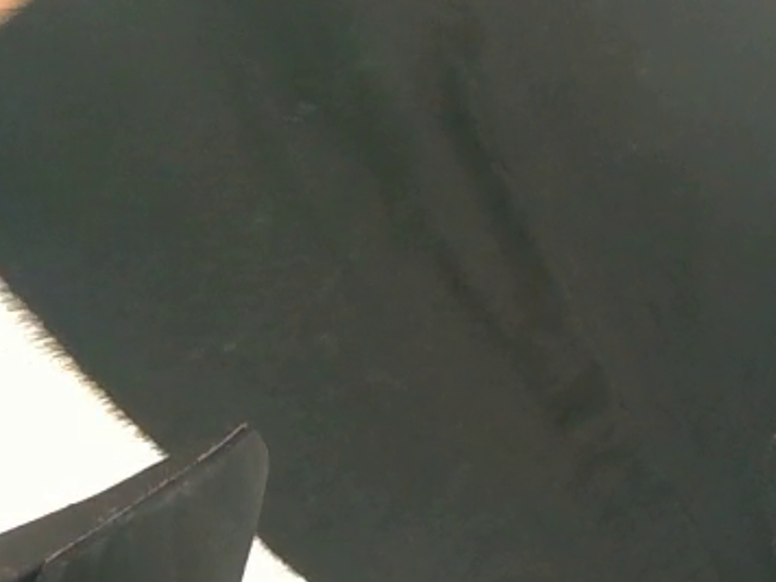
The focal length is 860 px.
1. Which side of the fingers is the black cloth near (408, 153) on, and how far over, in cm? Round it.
Left by 3 cm.
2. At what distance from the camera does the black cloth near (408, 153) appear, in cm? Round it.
23 cm.
